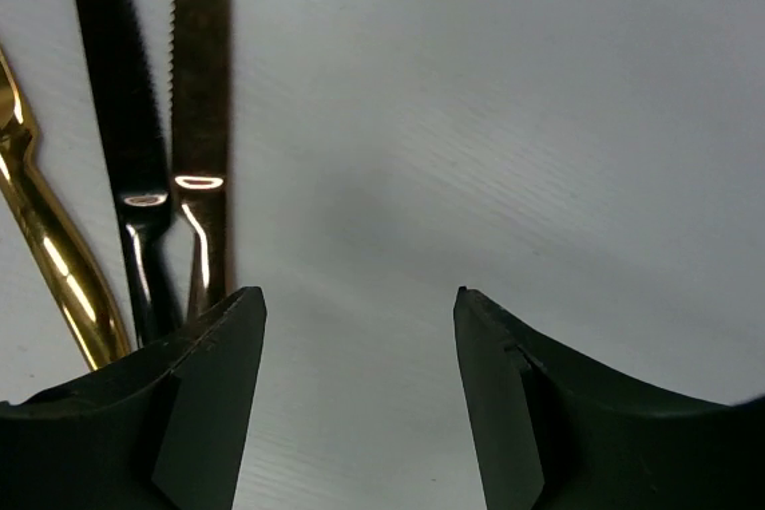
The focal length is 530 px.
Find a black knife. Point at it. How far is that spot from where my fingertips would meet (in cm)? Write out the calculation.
Where the fingertips would meet: at (356, 299), depth ≈ 14.9 cm
Black knife: at (118, 72), depth ≈ 16.6 cm
Ahead = object depth − fingertip depth = 16.6 − 14.9 = 1.7 cm
Right of the fingertips ≈ -7.5 cm
Down from the fingertips ≈ -6.9 cm
Straight-line distance = √(ahead² + right² + down²) = √(1.7² + (-7.5)² + (-6.9)²) = 10.3 cm
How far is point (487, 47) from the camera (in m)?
0.175
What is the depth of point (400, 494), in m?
0.226
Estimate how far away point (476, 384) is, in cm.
11.8
